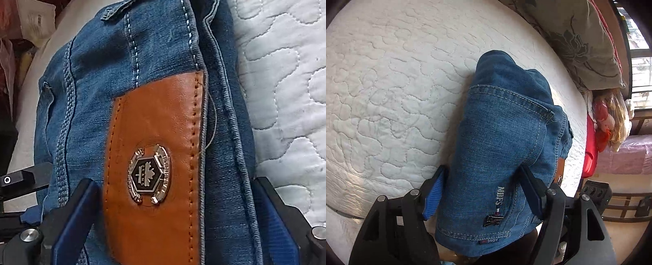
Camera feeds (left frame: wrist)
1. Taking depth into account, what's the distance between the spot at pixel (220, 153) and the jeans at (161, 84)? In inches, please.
around 1.4 inches
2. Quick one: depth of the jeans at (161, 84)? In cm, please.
around 10.5 centimeters
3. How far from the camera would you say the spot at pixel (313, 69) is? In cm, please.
around 9.8 centimeters
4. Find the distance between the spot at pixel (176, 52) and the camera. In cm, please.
around 10.6 centimeters
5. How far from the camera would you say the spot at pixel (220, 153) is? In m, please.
around 0.097 meters
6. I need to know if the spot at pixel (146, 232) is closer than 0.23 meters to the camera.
yes
